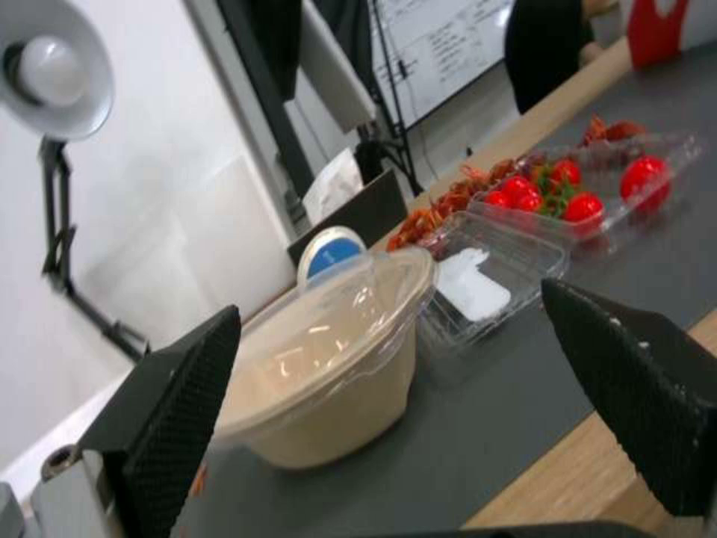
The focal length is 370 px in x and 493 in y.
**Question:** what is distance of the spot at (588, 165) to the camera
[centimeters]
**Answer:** About 43.4 cm from the camera.

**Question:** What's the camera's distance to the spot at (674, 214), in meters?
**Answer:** I'd say 0.302 m.

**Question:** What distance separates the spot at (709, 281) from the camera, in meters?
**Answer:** Depth: 0.231 m.

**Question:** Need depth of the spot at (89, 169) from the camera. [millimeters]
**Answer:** 752 mm from the camera.

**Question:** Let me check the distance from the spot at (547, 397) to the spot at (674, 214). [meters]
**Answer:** That's roughly 0.199 m.

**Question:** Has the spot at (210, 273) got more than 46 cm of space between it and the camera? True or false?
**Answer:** true

